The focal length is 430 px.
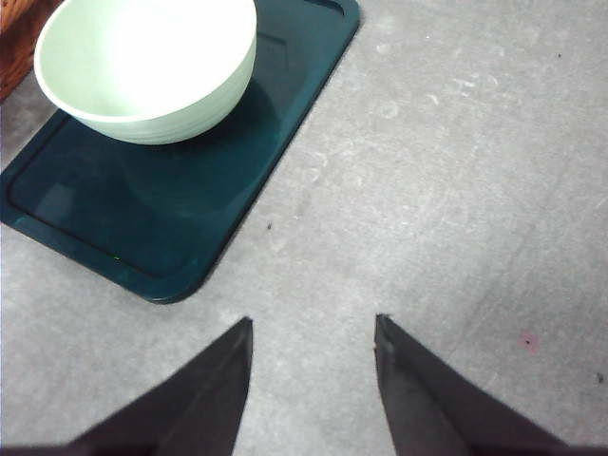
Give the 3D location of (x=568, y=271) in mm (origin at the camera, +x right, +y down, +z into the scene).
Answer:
(145, 25, 244)

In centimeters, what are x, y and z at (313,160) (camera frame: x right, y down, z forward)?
(0.0, -4.5, 28.6)

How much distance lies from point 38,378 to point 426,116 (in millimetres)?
285

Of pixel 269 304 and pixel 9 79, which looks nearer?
pixel 269 304

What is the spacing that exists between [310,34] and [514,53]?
14.9 cm

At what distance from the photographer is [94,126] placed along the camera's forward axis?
238mm

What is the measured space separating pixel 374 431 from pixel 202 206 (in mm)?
163

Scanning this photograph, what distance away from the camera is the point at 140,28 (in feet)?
0.961

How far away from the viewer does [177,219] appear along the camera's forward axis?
269 millimetres

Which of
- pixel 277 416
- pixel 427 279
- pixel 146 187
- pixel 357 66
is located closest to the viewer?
pixel 277 416

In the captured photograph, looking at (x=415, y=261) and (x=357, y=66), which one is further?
(x=357, y=66)

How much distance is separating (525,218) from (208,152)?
0.205 m

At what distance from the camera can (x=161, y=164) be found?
288 millimetres

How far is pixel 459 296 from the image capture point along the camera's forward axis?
0.795 ft

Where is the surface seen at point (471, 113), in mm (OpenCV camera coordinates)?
(108, -77, 292)

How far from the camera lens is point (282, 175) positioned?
28.2cm

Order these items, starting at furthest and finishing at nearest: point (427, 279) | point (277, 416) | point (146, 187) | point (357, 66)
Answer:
1. point (357, 66)
2. point (146, 187)
3. point (427, 279)
4. point (277, 416)

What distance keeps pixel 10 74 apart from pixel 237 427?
33.6 centimetres

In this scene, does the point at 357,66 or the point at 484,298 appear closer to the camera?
the point at 484,298

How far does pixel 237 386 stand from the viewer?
0.339ft

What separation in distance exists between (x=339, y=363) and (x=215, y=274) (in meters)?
0.090

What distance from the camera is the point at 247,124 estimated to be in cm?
29.6

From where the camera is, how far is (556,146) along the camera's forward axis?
0.277 metres
